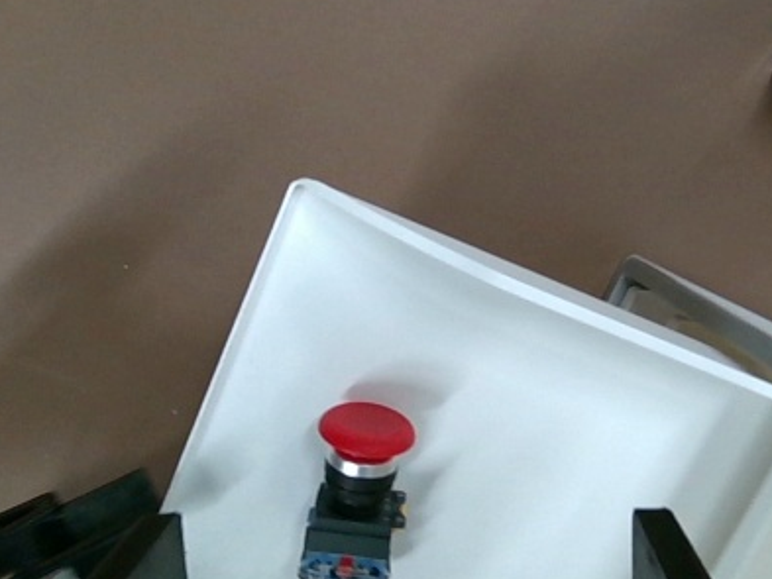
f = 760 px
Centering the tool tip on the red-capped button calls for a sideways translation of 0.022 m to the left.
